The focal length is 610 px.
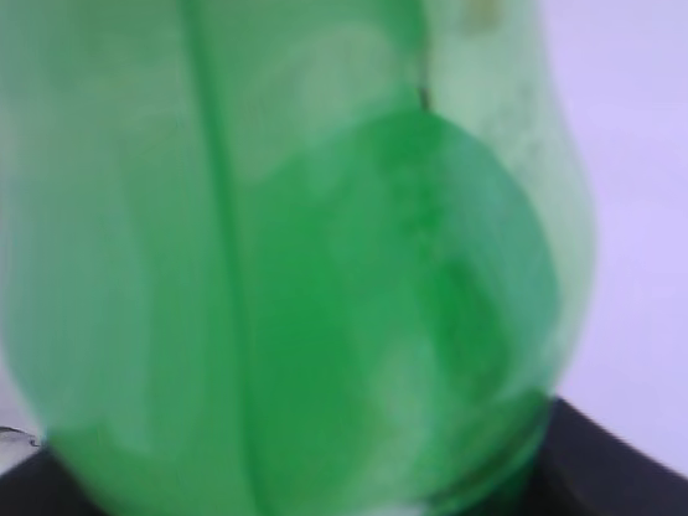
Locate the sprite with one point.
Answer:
(274, 256)

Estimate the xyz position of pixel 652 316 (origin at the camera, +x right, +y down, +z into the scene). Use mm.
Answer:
(152, 29, 304)

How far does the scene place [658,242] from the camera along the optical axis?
31.3cm

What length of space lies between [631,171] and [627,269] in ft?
0.175

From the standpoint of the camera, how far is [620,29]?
0.340 metres

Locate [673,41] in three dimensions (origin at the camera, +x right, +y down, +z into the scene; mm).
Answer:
(177, -117, 329)

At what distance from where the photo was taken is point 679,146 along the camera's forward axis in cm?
31.8

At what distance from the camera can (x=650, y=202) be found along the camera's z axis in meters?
0.320

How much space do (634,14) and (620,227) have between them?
0.122m

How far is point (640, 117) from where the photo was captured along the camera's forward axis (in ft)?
1.079

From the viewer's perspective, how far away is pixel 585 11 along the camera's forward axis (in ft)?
1.151

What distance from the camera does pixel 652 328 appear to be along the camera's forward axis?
30.3 centimetres

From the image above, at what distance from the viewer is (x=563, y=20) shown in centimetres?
35.2

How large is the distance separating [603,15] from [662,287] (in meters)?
0.157
